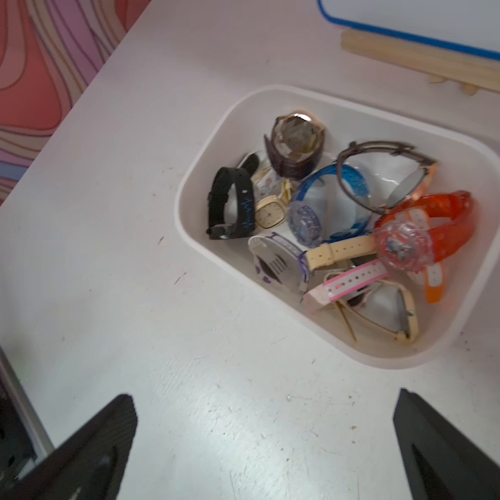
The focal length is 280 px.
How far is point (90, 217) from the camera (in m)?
0.385
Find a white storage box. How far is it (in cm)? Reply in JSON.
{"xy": [472, 169], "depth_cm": 20.3}
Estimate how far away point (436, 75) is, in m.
0.263
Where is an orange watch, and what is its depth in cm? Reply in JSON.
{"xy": [411, 247], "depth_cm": 19.9}
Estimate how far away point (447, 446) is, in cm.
7.6
